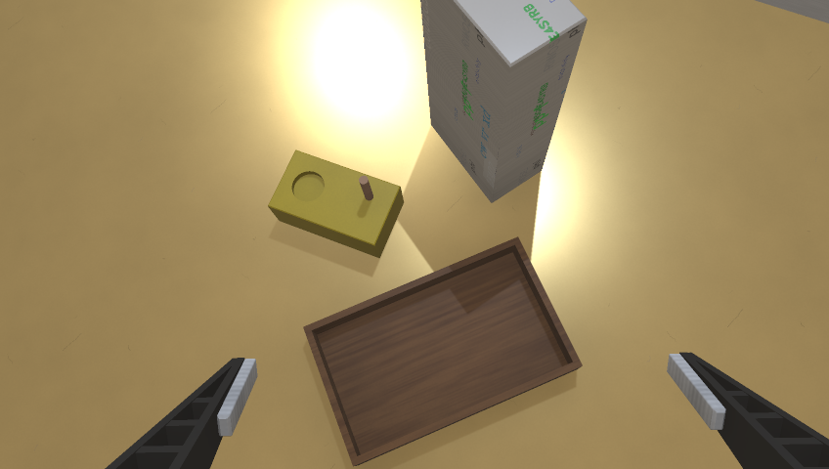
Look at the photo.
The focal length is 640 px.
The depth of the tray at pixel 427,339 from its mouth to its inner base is 1.3 cm.
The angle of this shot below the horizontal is 71 deg.
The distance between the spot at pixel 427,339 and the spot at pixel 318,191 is 9.5 cm.
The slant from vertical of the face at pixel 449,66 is 0 deg.
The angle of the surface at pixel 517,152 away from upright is 0 deg.
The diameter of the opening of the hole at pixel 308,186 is 1.7 cm.
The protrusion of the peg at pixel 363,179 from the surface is 2.1 cm.
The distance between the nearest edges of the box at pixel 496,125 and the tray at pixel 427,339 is 2.7 cm.
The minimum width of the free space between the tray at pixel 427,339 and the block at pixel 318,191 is 2.3 cm.
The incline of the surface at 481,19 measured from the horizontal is 1 deg.
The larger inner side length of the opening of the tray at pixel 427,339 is 11.0 cm.
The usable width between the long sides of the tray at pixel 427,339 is 6.3 cm.
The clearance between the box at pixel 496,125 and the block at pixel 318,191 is 3.8 cm.
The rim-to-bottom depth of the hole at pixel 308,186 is 0.4 cm.
